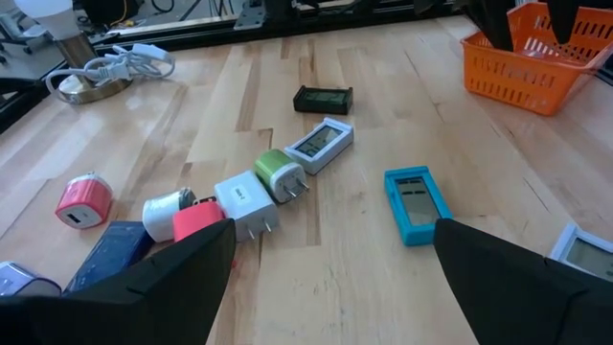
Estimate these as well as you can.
- Distance from the dark grey box at pixel 324,98 to the green plug at pixel 278,176? Reply in plain English.
- Around 5.6 inches.
- How far from the camera would you say the green plug at pixel 278,176 is? Reply in plain English.
- About 9.3 inches from the camera.
- How far is the pink block at pixel 78,199 from where the picture was taken? Reply in plain English.
- Its depth is about 9.5 inches.
